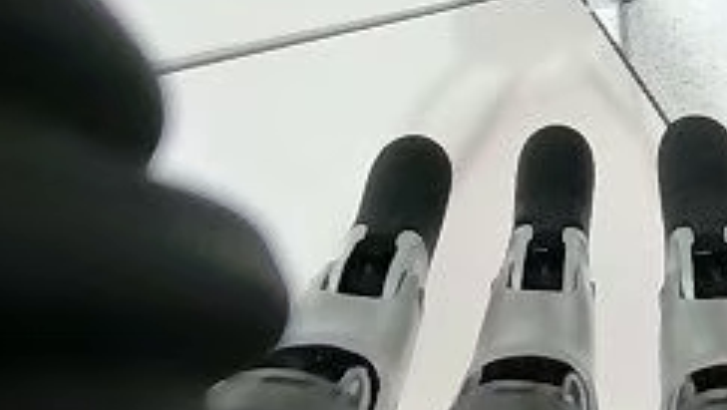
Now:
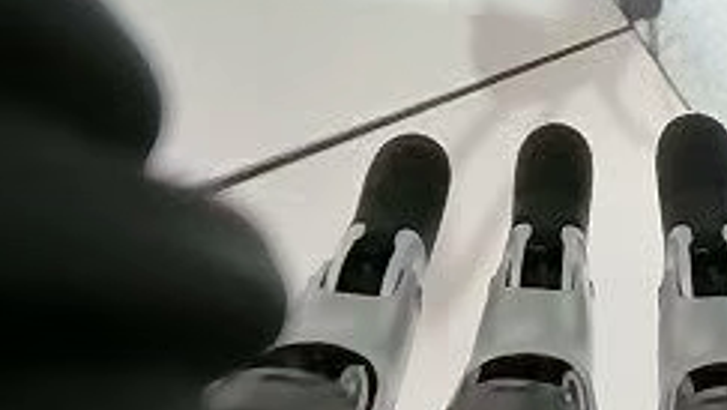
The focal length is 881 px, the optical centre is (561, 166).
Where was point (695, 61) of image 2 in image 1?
[638, 19]
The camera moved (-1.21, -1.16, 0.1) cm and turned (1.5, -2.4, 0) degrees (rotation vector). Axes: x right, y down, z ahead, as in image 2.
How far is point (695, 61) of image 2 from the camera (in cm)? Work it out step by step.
In image 1: (638, 19)
Lens distortion: small
Without the rotation = (638, 19) rotated by (-1.5, 2.4, 0) degrees = (675, 42)
Disparity in x = 675 - 695 = -20 px
Pixels from centre = 675 - 561 = 114 px
Depth = (focal length * move right - pixels from centre * move ahead) / disparity = (881 * (-1.21) - 114 * 0.1) / (-20) = (-1066.01 - 11.4) / (-20) = -1077.41 / (-20) = 53.9 cm
